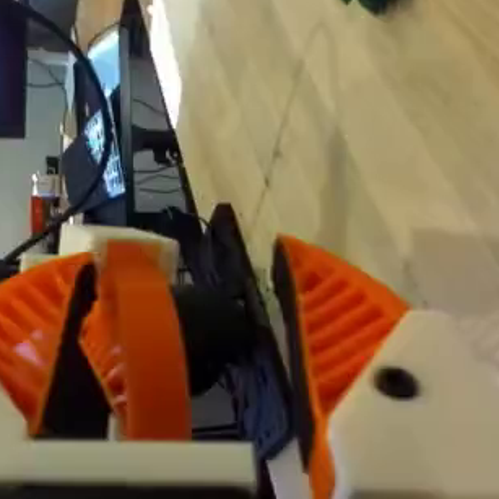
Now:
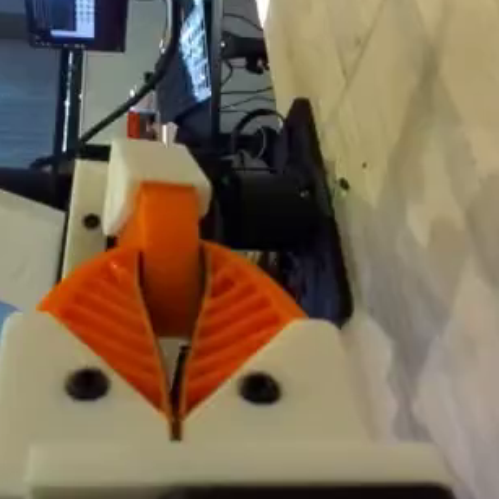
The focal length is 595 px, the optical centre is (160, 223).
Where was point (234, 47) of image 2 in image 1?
[142, 140]
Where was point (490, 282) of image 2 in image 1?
hidden
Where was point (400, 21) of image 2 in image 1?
[321, 138]
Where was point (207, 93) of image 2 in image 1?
[120, 189]
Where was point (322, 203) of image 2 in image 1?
[257, 312]
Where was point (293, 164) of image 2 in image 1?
[222, 272]
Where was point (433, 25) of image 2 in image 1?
[356, 145]
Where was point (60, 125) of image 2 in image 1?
out of view
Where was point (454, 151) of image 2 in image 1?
[394, 272]
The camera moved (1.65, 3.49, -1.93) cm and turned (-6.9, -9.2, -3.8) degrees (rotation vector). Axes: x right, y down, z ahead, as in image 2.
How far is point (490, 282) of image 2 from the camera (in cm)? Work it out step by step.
Match in image 1: hidden, so can't triangulate
Depth ≈ 26.7 cm
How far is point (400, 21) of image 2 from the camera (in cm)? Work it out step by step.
Match in image 1: (321, 138)
Lens distortion: small
Without the rotation = (321, 138) rotated by (6.9, 9.2, 3.8) degrees = (443, 71)
Shift in y = 71 - 21 = 50 px
Pixels from centre = 71 - 223 = -152 px
Depth = (focal length × move down - pixels from centre × move ahead) / shift = (595 × 3.49 - (-152) × (-1.93)) / 50 = (2076.55 - 293.36) / 50 = 1783.19 / 50 = 35.7 cm
